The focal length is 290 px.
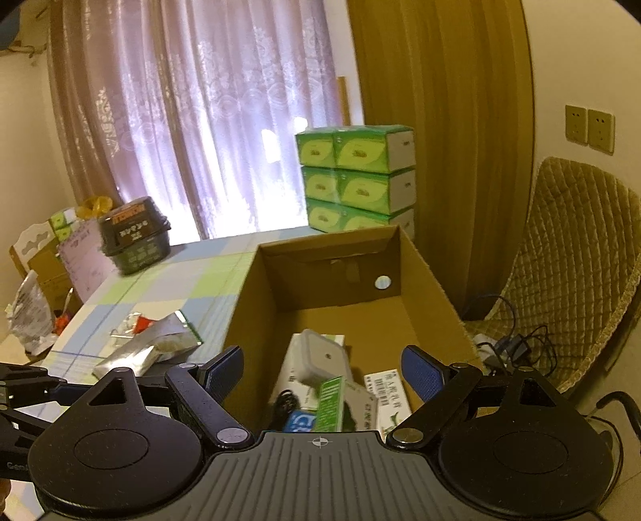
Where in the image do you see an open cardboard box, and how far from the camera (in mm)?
[248, 305], 350 mm

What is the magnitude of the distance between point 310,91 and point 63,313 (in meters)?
1.57

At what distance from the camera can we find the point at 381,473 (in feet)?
0.15

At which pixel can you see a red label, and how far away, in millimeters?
(136, 323), 477 millimeters

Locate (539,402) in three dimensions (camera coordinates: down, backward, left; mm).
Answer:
(37, -65, -65)

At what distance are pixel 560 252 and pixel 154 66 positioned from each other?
1873 mm

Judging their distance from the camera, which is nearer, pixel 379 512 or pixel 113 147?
pixel 379 512

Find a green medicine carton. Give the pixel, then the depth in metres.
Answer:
(333, 405), 0.256 metres

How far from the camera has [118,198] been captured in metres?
1.50

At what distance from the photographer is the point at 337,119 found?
1.35 metres

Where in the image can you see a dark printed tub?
(134, 237)

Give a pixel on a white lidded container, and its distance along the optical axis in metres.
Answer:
[325, 361], 0.308 metres

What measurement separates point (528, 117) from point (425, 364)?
2.813 feet

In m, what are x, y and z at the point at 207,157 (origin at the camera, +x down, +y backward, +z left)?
(-0.654, -1.461, 0.609)

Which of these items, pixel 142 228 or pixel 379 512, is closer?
pixel 379 512

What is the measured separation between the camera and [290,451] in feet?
0.17

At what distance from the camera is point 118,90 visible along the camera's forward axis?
1.18 meters

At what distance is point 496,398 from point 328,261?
14.78 inches

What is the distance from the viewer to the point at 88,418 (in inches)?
1.92

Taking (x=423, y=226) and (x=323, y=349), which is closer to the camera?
(x=323, y=349)

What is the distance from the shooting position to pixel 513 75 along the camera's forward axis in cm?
53.0

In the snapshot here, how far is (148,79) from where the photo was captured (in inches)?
45.36

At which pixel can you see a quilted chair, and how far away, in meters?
(569, 261), 0.504 meters
